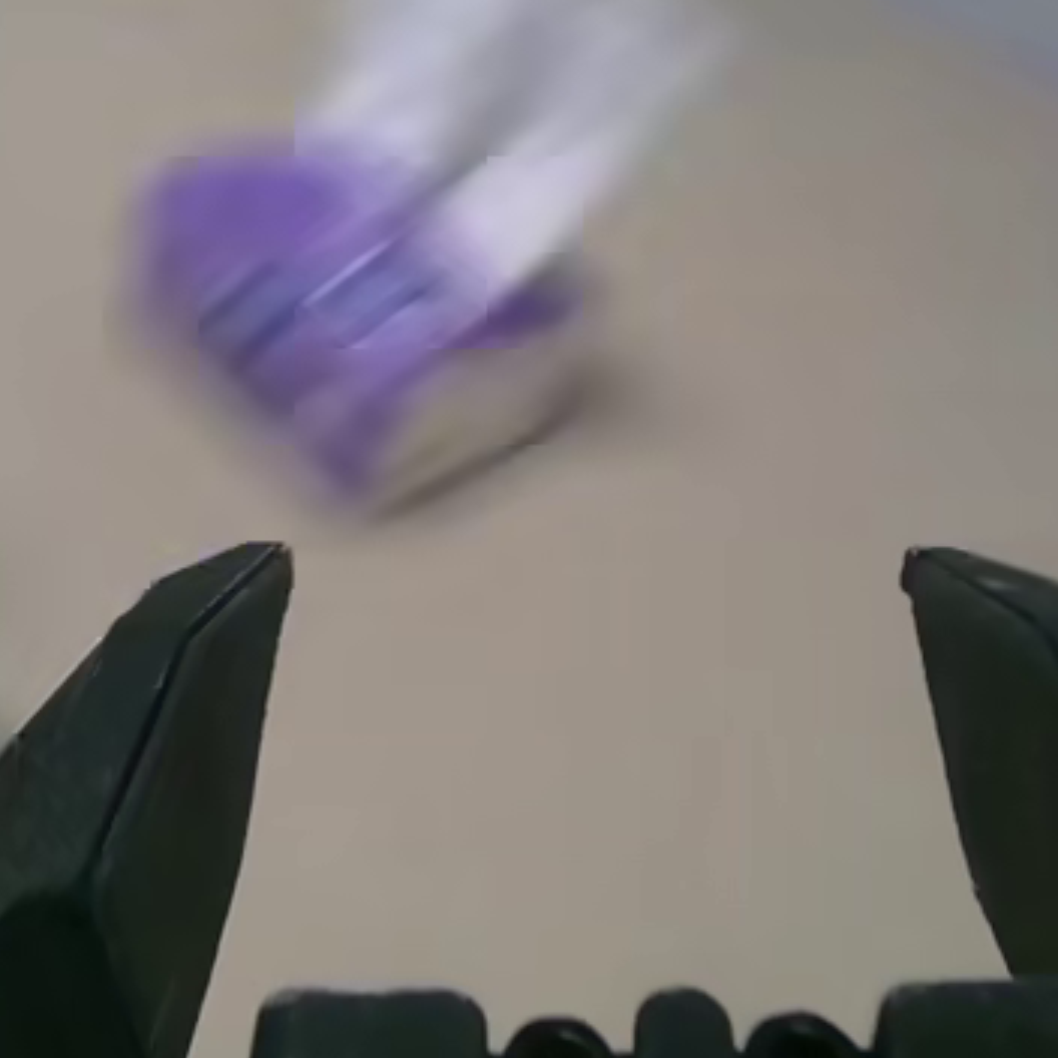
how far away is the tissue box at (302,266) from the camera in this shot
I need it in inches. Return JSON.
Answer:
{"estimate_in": 14.5}
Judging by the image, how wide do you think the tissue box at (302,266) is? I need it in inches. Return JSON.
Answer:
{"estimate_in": 3.5}
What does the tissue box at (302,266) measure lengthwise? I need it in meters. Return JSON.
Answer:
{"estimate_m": 0.161}
